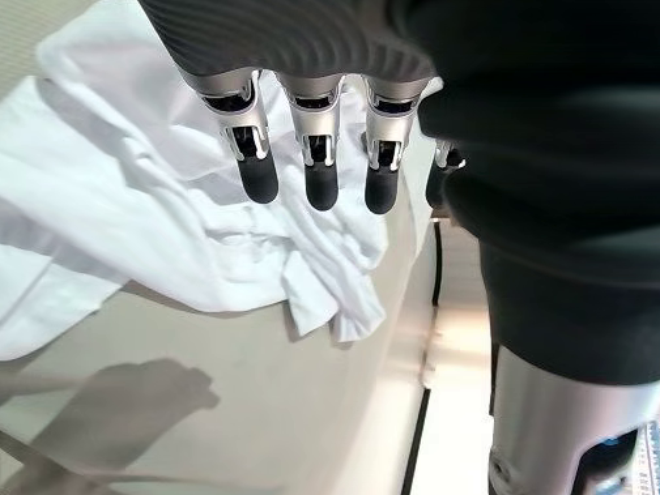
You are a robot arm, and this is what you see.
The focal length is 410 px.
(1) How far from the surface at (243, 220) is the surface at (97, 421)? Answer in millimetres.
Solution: Approximately 193 mm.
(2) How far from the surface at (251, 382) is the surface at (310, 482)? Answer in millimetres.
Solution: Approximately 207 mm.
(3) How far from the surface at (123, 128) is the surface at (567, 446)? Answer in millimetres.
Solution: Approximately 245 mm.
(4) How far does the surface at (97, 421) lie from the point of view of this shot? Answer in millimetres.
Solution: Depth: 314 mm.
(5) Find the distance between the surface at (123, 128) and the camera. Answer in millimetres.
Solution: The camera is 233 mm from the surface at (123, 128).
